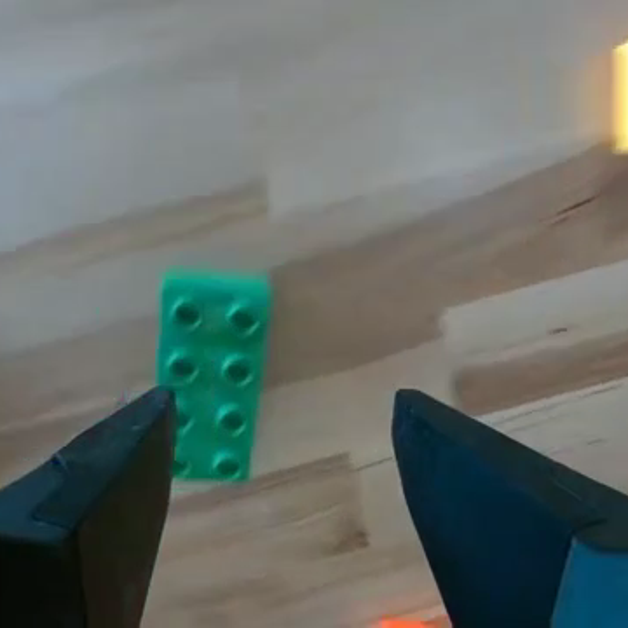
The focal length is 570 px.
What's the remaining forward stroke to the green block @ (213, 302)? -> 5.7 centimetres.
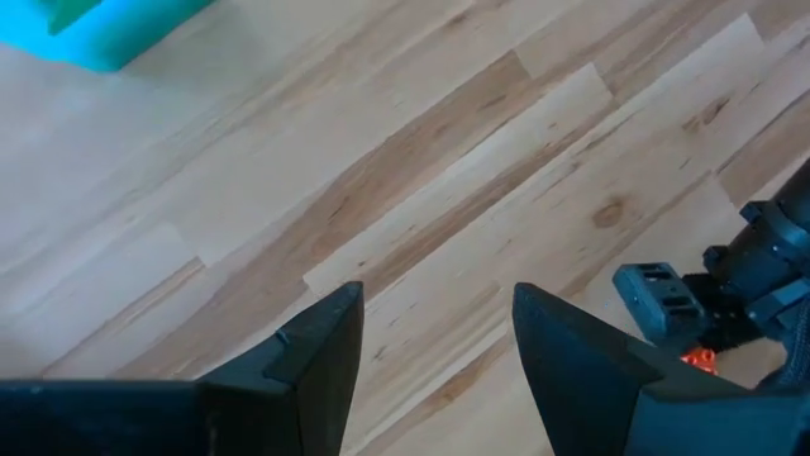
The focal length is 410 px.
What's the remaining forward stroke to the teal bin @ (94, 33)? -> 15.2 centimetres.
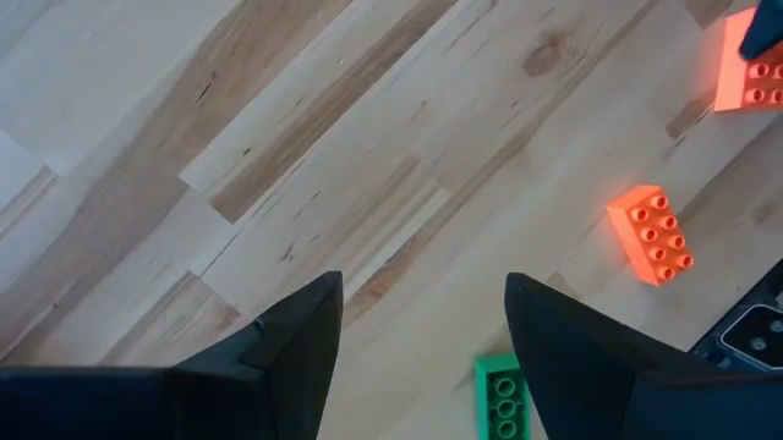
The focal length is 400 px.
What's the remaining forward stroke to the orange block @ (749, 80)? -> 18.8 centimetres.
